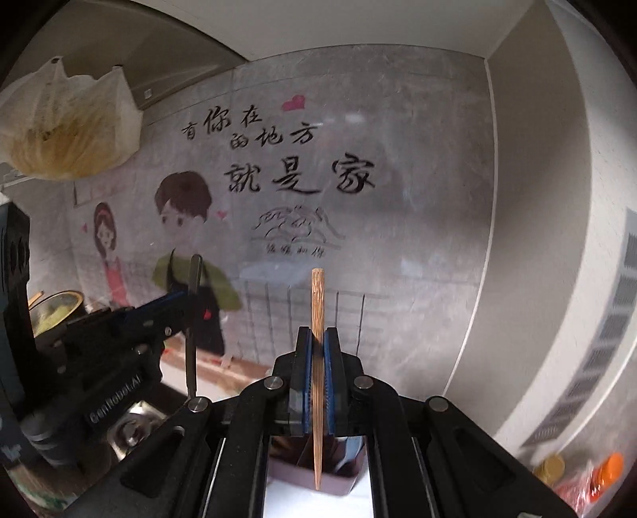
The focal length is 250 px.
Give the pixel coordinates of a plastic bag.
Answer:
(67, 127)

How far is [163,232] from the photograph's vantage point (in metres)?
0.44

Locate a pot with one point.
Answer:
[55, 311]

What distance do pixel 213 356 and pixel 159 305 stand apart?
459 millimetres

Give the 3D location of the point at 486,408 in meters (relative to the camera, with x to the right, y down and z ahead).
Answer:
(0.208, 0.170, 0.212)

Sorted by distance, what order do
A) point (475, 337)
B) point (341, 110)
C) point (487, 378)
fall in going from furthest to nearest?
1. point (475, 337)
2. point (341, 110)
3. point (487, 378)

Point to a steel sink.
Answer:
[131,430]

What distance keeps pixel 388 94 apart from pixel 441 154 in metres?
0.11

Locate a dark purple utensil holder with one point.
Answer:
(339, 483)

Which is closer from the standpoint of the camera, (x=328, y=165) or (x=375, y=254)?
(x=328, y=165)

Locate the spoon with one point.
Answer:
(195,279)

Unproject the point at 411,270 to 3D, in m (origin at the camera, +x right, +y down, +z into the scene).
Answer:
(0.134, 0.000, 0.333)

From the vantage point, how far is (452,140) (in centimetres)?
25.5

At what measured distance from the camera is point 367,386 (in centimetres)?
7.5

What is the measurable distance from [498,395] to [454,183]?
27.1 cm

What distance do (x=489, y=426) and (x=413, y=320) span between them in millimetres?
205

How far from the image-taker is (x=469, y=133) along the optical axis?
0.798 ft

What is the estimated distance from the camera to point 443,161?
270 millimetres

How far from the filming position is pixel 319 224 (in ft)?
1.14

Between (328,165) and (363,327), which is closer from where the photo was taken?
(328,165)

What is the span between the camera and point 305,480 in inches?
11.21

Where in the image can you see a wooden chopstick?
(317, 302)

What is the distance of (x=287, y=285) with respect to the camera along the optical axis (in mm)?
397
